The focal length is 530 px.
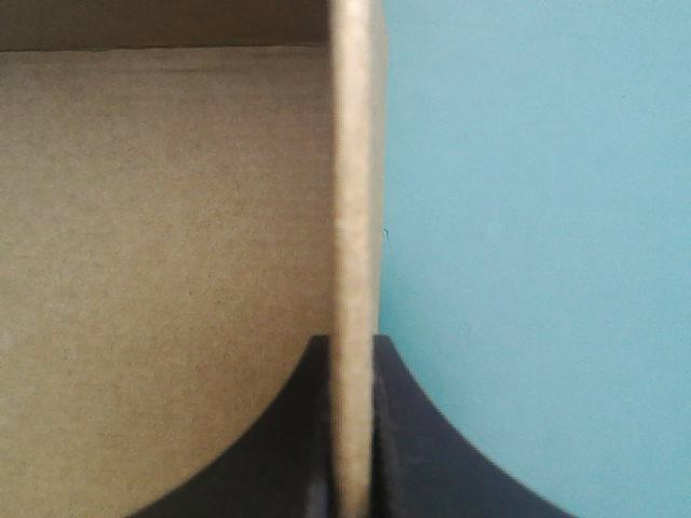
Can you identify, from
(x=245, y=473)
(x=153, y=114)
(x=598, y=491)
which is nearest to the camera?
(x=245, y=473)

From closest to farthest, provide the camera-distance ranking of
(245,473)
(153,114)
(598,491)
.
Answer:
(245,473) → (153,114) → (598,491)

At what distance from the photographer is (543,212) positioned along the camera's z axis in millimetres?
362

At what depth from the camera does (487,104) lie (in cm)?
38.2

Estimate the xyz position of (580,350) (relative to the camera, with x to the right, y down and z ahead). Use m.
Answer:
(0.149, 0.073, 0.340)

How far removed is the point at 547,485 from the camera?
1.053 feet

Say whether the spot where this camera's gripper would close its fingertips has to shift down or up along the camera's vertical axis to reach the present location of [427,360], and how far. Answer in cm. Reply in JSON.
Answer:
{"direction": "down", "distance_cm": 5.0}

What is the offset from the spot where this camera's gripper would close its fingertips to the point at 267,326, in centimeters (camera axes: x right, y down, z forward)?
(-2.7, -0.2, 5.2)

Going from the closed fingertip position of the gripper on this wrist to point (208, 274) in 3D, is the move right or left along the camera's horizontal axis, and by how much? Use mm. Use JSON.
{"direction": "left", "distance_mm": 46}

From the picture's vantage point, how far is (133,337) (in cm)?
17.7

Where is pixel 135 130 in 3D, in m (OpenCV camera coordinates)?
(-0.068, -0.034, 0.174)

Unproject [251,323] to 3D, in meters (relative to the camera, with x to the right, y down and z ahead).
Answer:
(-0.030, 0.029, 0.174)

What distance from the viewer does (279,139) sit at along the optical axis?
0.173 meters

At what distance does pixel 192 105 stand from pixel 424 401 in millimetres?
125

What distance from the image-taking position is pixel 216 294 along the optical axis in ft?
0.573

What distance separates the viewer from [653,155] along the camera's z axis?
365 mm

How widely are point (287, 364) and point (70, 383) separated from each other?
73 millimetres

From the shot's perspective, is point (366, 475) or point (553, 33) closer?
point (366, 475)

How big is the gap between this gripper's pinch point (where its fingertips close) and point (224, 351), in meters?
0.067

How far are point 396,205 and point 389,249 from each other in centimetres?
3.2

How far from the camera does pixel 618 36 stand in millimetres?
384

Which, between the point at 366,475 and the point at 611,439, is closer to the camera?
the point at 366,475

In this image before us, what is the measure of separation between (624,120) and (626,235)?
3.22 inches

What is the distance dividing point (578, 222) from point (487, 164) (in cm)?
7.1

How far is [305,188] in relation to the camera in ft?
0.567

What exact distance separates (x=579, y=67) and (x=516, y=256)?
145 mm
